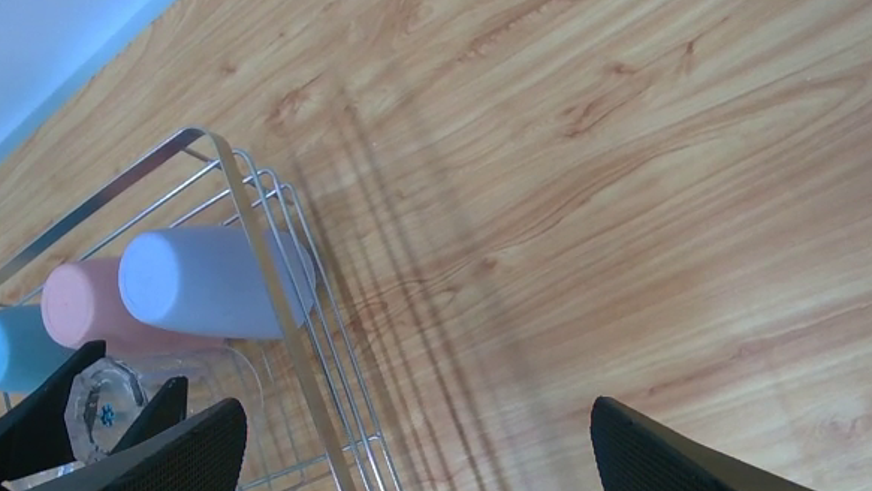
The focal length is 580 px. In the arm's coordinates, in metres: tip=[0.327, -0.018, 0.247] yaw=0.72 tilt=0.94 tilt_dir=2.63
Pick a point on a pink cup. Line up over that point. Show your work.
Pink cup: pixel (81, 307)
Going straight down, the gripper lands at: (577, 363)
Gap right in the image: about -0.271 m
Gap up in the image: about 0.034 m
Image right, in the arm's axes = (cos(yaw), sin(yaw)) = (cos(0.72), sin(0.72)) = (0.752, 0.659)
Image up, in the arm's axes = (-sin(yaw), cos(yaw)) = (-0.659, 0.752)
Move = gap right * image right + gap up * image up = -0.271 * (0.752, 0.659) + 0.034 * (-0.659, 0.752) = (-0.226, -0.153) m
New position = tip + move = (0.327, -0.018) + (-0.226, -0.153) = (0.101, -0.171) m
Distance to move = sqrt((-0.226)^2 + (-0.153)^2) = 0.273 m
Lined up before moving (within 0.02 m)? 0.273 >= 0.02, so no
